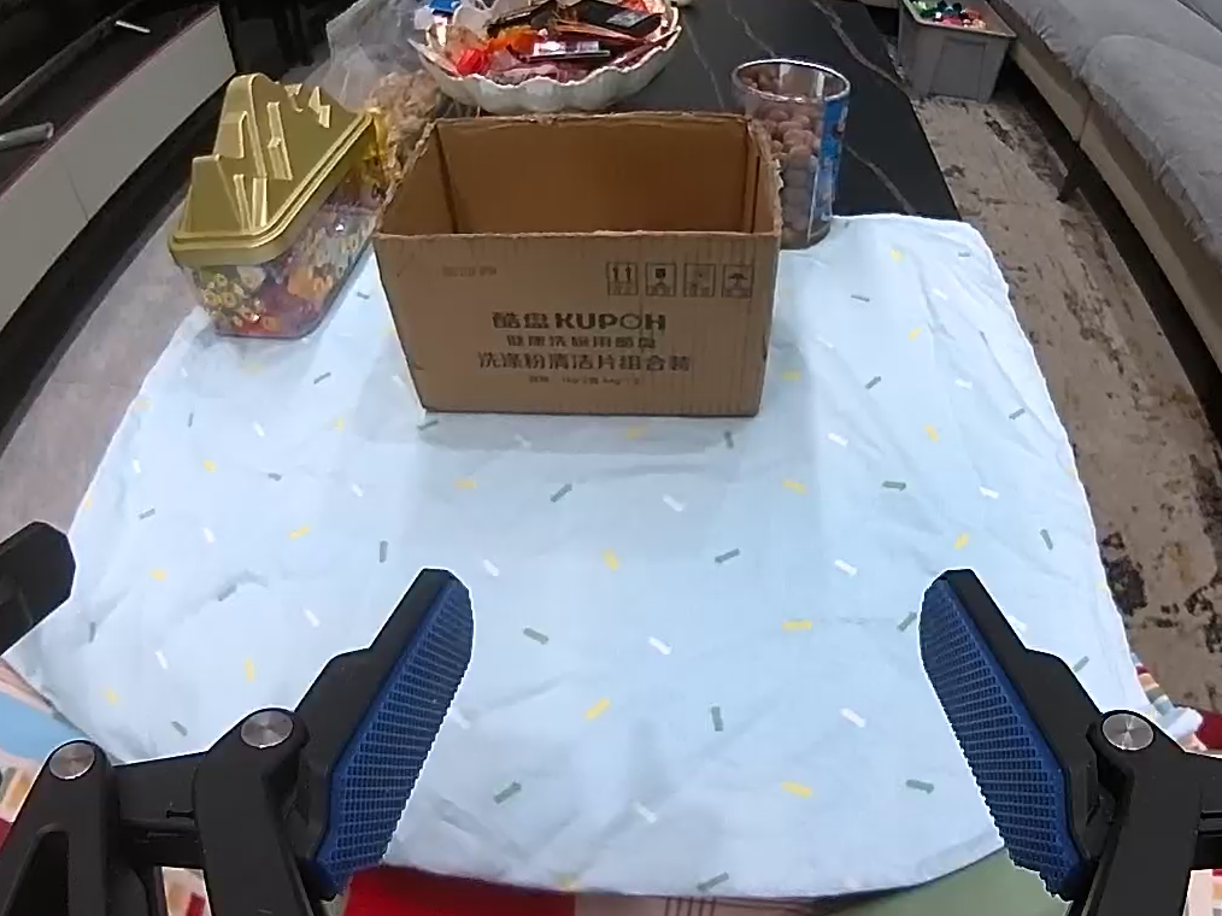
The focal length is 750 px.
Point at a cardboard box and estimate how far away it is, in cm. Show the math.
Location: (575, 266)
Opposite edges: (379, 259), (776, 265)
Apparent span = √((776 − 379)² + (265 − 259)²) = 397 px
Physical span ≈ 22.6 cm
Distance from the camera = focal length × physical span / apparent span = 750 × 22.6 / 397 = 42.7 cm
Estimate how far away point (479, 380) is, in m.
0.468
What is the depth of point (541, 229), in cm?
55.3
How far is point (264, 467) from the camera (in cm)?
45.5
